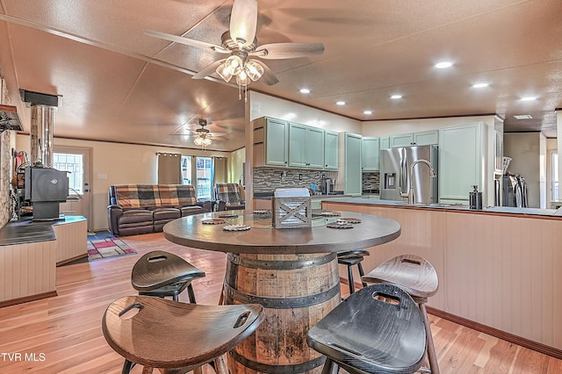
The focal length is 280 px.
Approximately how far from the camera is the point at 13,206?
186 inches

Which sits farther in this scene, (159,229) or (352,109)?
(159,229)

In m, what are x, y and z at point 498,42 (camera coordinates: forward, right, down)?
(2.56, 1.96, -1.31)

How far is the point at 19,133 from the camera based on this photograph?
630 centimetres

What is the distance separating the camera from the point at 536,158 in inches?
255

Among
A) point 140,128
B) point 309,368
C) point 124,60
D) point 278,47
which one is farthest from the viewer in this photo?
point 140,128

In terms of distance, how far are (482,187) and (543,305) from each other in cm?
322

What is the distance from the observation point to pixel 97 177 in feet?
23.4

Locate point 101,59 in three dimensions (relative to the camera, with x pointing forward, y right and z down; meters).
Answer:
(2.95, -1.87, -1.33)

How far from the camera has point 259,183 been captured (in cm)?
434

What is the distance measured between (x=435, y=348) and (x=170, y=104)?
14.9 feet

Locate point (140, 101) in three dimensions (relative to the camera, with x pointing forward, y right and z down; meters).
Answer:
(4.34, -2.15, -1.31)

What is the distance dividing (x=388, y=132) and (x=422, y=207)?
3.73 m

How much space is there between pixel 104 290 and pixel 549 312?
3605 mm

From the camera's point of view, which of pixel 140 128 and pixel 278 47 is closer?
pixel 278 47

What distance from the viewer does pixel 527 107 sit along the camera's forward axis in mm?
4625

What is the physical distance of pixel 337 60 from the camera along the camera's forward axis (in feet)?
9.87

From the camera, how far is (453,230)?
2195 mm

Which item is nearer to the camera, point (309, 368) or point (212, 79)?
point (309, 368)

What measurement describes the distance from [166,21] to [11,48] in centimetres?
171

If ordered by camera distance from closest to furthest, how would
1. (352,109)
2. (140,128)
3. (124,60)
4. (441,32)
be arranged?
(441,32)
(124,60)
(352,109)
(140,128)

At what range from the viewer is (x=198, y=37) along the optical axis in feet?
8.22

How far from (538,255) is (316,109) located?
3.80m
